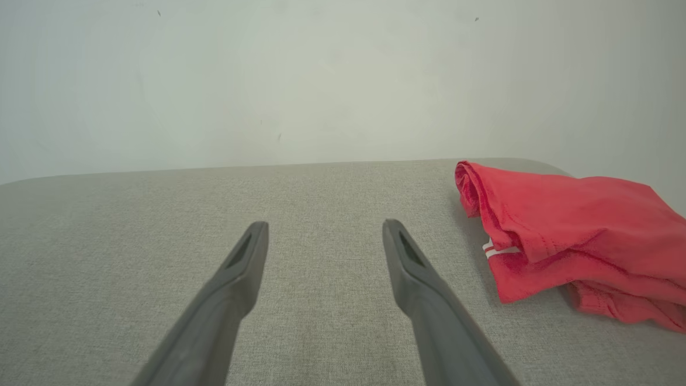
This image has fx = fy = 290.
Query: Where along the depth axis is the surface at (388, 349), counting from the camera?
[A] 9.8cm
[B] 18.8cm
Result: B
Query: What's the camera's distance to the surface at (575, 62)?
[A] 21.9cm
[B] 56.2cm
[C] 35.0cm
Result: B
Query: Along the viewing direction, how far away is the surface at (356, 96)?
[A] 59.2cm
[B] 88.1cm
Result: A
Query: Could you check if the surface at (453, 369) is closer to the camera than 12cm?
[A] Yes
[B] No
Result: A
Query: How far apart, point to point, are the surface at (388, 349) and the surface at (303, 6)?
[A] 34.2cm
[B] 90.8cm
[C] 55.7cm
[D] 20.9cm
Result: C
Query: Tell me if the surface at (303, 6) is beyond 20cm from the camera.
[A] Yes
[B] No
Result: A
